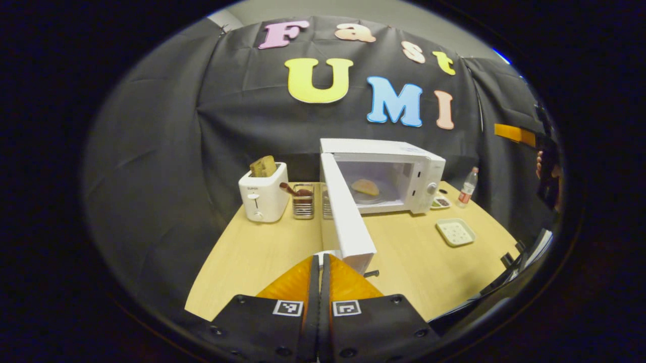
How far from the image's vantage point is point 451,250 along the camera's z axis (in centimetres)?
36.4

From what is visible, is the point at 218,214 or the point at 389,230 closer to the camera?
the point at 389,230

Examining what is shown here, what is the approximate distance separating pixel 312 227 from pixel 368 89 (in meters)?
0.777

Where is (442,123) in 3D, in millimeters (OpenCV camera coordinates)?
(779, -461, 765)

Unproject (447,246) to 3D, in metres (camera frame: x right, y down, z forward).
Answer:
(0.414, 0.233, 0.383)

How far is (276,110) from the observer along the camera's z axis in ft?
2.112

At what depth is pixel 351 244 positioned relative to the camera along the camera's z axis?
128 millimetres

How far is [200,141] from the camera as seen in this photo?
62.2 centimetres

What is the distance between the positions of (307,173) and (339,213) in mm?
642

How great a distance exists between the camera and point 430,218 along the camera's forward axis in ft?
1.779

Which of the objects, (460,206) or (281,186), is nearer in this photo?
(281,186)

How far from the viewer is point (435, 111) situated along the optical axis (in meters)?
0.731

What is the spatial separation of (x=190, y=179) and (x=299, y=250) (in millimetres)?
633

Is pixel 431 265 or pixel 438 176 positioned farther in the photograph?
pixel 438 176

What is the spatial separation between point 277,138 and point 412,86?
2.745ft

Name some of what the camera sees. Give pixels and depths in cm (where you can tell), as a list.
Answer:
- wire mesh holder (302, 202)
- pale wooden table (262, 251): 40.3 cm
- pale square dish (456, 232): 43.7 cm
- food (366, 187): 61.1 cm
- small divided dish (441, 202): 63.9 cm
- boxy white microwave oven (393, 174): 63.9 cm

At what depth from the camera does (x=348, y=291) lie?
0.076 metres

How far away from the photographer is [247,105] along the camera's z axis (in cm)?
60.8
